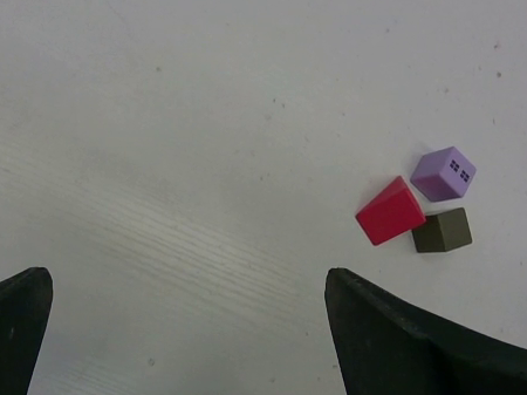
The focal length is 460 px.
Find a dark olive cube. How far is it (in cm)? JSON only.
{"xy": [444, 232], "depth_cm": 33.6}
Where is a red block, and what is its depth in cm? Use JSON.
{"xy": [392, 212], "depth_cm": 33.3}
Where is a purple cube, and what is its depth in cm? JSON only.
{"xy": [444, 174], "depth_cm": 34.1}
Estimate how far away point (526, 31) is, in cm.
43.9
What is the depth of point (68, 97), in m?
0.275
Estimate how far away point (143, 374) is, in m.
0.274
